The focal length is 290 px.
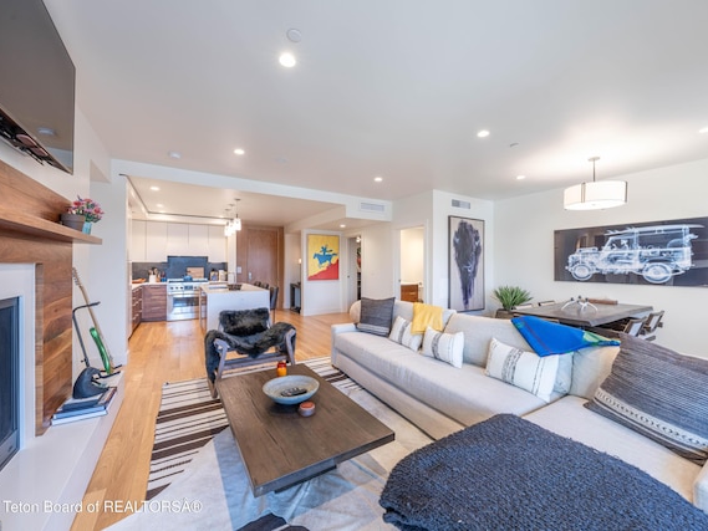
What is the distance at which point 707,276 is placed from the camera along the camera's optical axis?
3879 millimetres

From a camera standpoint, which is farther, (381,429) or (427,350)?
(427,350)

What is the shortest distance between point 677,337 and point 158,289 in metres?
9.08

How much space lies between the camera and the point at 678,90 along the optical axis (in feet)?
7.61

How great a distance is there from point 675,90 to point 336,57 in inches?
105

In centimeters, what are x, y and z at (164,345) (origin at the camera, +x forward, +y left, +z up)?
(461, 300, -126)

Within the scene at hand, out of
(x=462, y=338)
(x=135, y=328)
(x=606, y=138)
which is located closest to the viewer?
(x=462, y=338)

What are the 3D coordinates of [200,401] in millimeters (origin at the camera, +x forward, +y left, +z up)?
(2751, 1449, -1278)

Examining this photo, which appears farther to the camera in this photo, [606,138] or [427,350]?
[606,138]

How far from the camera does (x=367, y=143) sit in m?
3.31

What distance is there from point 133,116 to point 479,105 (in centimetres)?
309

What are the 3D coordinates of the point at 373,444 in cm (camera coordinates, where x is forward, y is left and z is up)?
(152, -10, -93)

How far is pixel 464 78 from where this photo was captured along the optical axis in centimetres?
218

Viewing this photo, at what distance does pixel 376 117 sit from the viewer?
273cm

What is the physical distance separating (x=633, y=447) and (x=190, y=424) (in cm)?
283

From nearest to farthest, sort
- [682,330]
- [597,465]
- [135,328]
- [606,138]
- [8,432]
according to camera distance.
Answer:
[597,465] < [8,432] < [606,138] < [682,330] < [135,328]

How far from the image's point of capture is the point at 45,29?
1492 millimetres

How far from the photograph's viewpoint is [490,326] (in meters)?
2.51

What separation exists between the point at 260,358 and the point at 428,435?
1899 millimetres

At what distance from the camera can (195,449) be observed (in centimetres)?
205

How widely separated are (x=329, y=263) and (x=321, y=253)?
34cm

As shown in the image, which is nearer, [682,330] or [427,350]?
[427,350]

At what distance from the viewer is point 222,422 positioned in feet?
7.88
